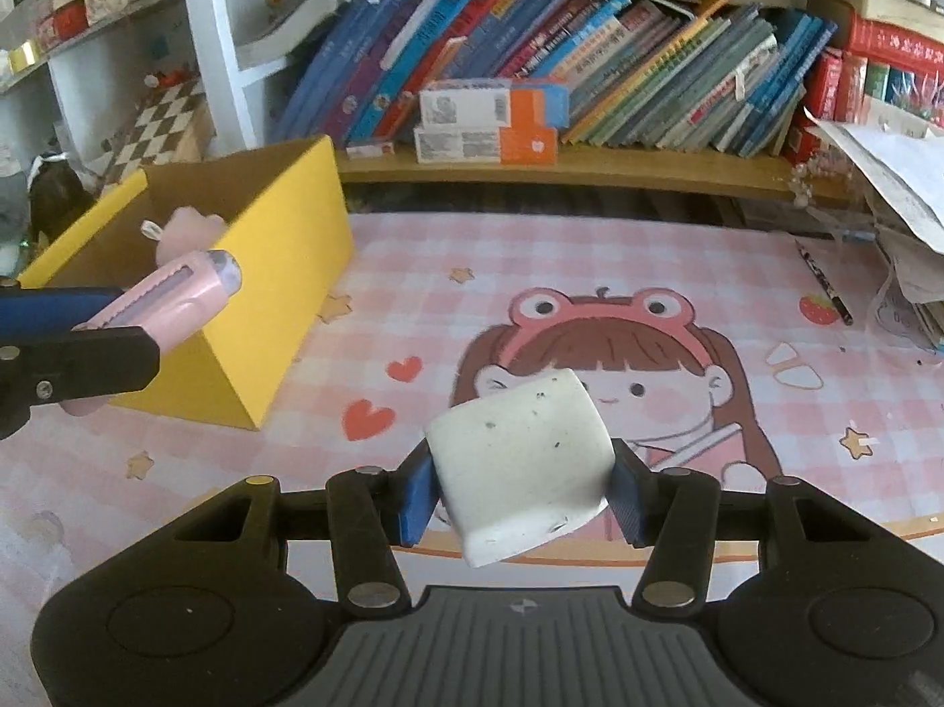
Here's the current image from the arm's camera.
Input: To blur out the pencil @ 822,279 for privacy, which half of the image can stay sharp, left or right?
Output: Left.
Input: If the cream foam cube @ 523,460 and the pencil @ 822,279 were lined up directly in front of the lens without changing how far each is from it, which would stay fully visible, the cream foam cube @ 523,460 or the pencil @ 822,279?
Output: The cream foam cube.
Input: In pixel coordinates with the origin at the top-left and y increasing downward, which has the larger y value: the cream foam cube @ 523,460 or the pencil @ 822,279?
Output: The cream foam cube.
Input: In top-left-origin pixel coordinates, is the y of the pencil @ 822,279 minus the y of the cream foam cube @ 523,460 negative or positive?
Output: Negative.
Input: Suppose we store range-from-camera for the cream foam cube @ 523,460 and the pencil @ 822,279. Which gets the minimum of the two ranges, the pencil @ 822,279 or the cream foam cube @ 523,460?
Output: The cream foam cube.
Input: Which direction, left or right, would the pencil @ 822,279 need to go to end up on the other side of the cream foam cube @ 523,460 as seen by the camera?
Output: Left.
